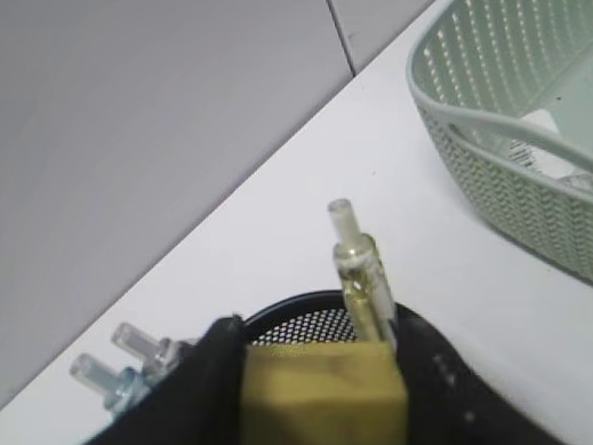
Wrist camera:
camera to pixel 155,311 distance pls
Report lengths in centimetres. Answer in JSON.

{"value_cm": 30.3}

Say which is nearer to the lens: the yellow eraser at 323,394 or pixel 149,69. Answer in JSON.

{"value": "yellow eraser at 323,394"}

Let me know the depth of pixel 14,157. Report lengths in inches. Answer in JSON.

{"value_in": 10.3}

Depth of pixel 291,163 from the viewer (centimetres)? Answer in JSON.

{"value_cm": 33.7}

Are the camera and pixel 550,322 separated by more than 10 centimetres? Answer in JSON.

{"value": true}

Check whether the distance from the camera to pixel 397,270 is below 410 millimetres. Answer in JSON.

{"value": true}

